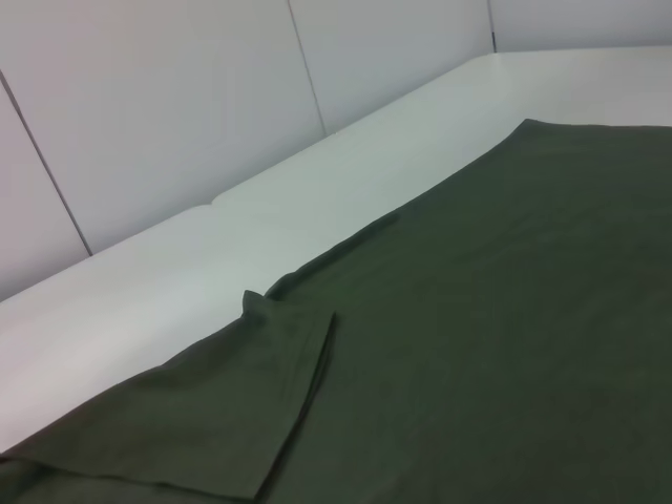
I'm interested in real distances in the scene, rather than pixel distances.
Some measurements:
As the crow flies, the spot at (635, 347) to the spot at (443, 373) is 116 millimetres.
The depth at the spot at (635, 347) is 386 millimetres.
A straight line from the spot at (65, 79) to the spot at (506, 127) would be 527 millimetres long.
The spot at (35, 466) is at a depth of 437 millimetres.
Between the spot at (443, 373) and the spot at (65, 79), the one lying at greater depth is the spot at (65, 79).
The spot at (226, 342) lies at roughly 512 millimetres from the camera.
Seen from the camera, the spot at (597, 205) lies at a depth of 553 millimetres.
